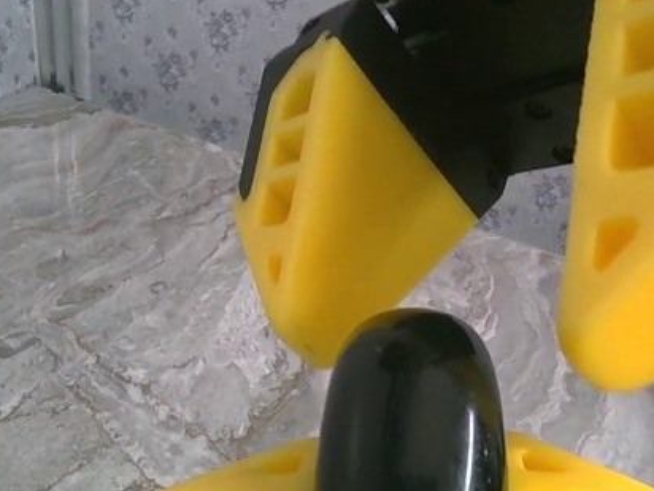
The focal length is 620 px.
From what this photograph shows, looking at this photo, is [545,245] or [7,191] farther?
[545,245]

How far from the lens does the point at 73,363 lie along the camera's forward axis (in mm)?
422

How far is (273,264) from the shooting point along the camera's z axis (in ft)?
0.377

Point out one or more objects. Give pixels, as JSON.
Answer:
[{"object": "glossy black charging case", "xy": [405, 460]}]

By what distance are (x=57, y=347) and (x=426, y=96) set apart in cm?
36.8

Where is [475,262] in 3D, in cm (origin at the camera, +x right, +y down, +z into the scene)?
(14.6, 1.7, 60.3)

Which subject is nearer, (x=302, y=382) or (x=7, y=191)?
(x=302, y=382)

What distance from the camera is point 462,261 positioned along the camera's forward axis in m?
0.598

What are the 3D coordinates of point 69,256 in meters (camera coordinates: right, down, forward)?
(-0.200, 0.009, 0.506)

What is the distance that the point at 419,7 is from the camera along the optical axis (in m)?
0.141

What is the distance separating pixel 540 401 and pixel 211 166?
39.7cm

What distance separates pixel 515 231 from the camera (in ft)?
2.383

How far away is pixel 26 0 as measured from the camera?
0.709m

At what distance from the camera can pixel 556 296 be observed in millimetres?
588

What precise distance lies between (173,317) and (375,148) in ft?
1.224

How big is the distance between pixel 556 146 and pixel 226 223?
0.459 metres

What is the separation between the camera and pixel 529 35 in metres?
0.130

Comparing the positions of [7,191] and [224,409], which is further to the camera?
[7,191]
